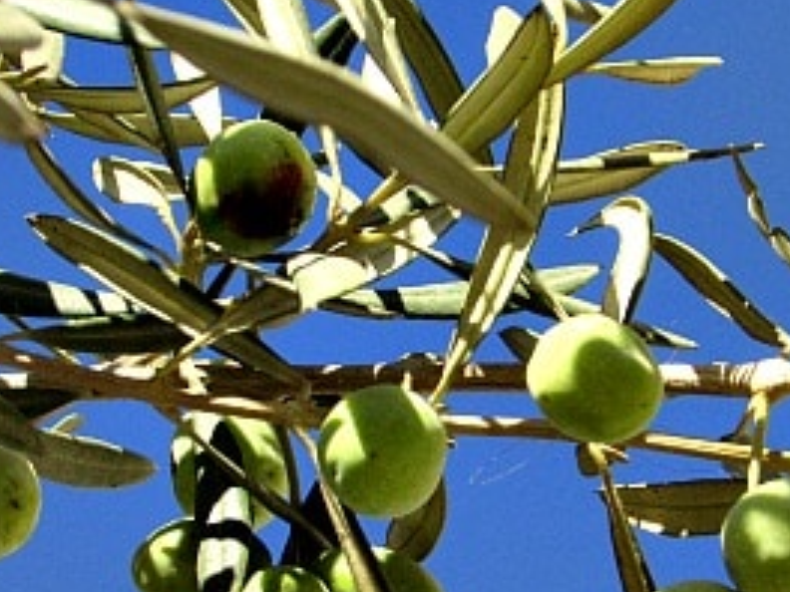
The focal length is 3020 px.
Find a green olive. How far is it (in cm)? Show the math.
Position in the image: (252, 189)
Edge pixels: (228, 252), (276, 124)
Span in pixels = sqrt((276 - 228)^2 + (252 - 124)^2) = 137 px
Actual span: about 2.0 cm
Distance from the camera = focal length * actual span / span in pixels = 3020 * 2.0 / 137 = 44.1 cm
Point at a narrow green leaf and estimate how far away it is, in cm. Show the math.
Position in the image: (339, 112)
Edge pixels: (133, 7), (531, 222)
Span in pixels = sqrt((531 - 133)^2 + (222 - 7)^2) = 452 px
Actual span: about 5.1 cm
Distance from the camera = focal length * actual span / span in pixels = 3020 * 5.1 / 452 = 34.1 cm
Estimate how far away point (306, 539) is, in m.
0.481
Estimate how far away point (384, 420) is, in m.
0.427
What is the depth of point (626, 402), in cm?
42.3
